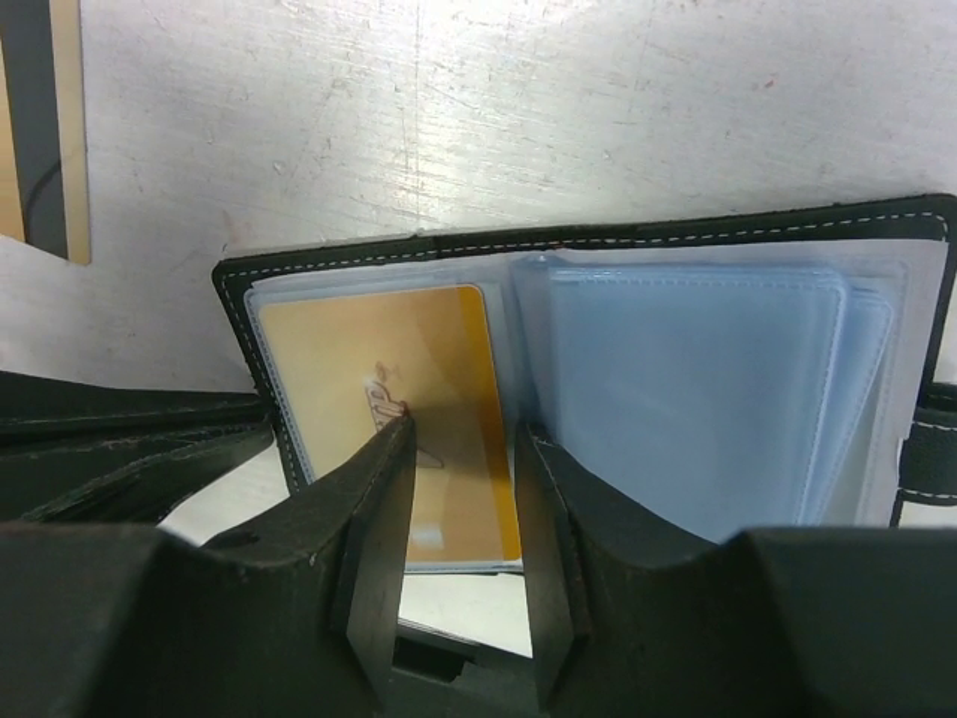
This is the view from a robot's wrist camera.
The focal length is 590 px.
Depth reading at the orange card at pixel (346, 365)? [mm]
147mm.
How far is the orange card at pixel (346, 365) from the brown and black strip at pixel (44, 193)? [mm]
88mm.
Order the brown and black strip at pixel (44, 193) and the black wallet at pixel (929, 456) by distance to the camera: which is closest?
The black wallet.
